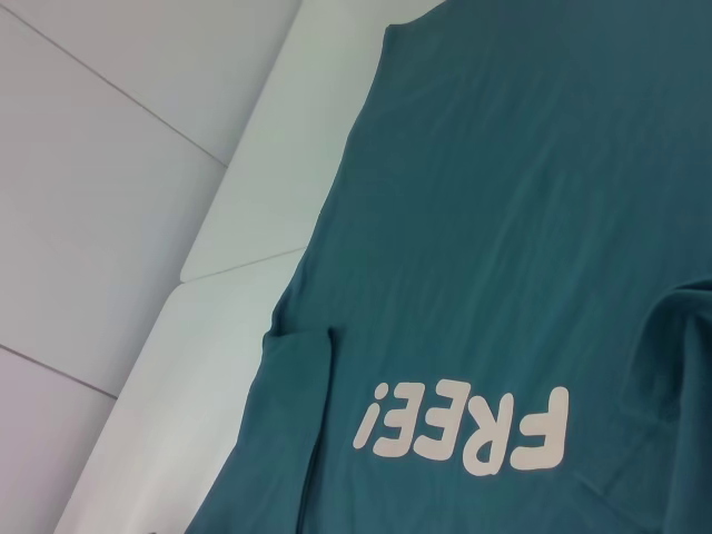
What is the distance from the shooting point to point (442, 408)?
0.446m

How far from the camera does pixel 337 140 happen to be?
0.796m

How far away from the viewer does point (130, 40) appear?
0.995 m

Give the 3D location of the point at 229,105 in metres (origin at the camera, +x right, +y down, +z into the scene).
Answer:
(-0.215, -0.267, 1.094)

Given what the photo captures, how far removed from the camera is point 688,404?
0.323m

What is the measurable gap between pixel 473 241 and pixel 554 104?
0.415 ft

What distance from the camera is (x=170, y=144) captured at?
3.339ft

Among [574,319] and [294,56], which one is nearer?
[574,319]

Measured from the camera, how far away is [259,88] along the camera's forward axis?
113.4cm

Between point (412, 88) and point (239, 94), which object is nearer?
point (412, 88)

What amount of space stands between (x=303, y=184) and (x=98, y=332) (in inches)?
14.21

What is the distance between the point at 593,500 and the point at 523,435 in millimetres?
59

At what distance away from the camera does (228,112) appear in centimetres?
109.1

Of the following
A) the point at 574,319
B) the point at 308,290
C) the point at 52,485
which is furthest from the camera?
the point at 52,485

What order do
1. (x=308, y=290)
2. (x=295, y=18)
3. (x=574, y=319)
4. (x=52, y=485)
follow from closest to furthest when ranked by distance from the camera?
(x=574, y=319) → (x=308, y=290) → (x=52, y=485) → (x=295, y=18)

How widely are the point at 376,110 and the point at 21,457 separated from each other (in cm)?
60.9

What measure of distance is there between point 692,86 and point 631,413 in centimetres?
22.0

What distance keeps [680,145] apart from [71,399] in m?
0.786

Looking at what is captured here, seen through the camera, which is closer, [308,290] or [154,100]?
[308,290]

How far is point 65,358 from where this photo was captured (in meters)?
0.890

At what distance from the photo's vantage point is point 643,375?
350 millimetres

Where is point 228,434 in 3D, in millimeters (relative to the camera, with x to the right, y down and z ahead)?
(-125, 154, 633)

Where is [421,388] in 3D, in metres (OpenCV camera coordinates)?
(0.041, 0.083, 0.470)
